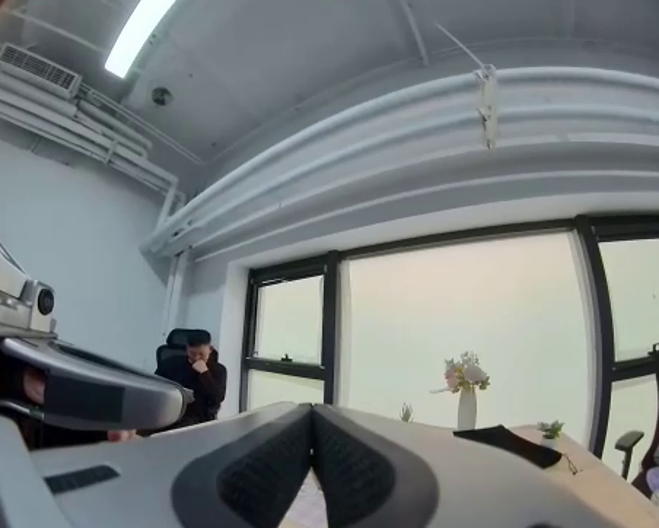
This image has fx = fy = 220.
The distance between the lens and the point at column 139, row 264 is 6.3 ft.
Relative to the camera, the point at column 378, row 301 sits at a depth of 4.9 ft.
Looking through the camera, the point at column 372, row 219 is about 4.3 ft away.
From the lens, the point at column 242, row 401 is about 5.5 ft away.
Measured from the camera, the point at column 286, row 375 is 5.3 ft away.
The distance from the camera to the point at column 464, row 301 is 4.0 ft.
